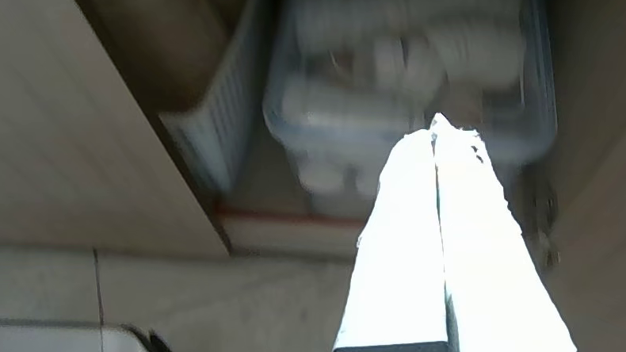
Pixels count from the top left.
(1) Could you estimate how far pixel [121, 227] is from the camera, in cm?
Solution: About 67.6 cm from the camera.
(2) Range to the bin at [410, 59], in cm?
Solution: Roughly 56.7 cm.
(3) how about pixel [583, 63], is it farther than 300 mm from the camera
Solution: Yes
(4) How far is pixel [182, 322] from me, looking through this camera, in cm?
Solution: Close to 75.1 cm.
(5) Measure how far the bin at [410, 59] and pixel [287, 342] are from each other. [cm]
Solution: They're about 42.0 cm apart.
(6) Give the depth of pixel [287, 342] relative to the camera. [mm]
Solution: Approximately 721 mm.
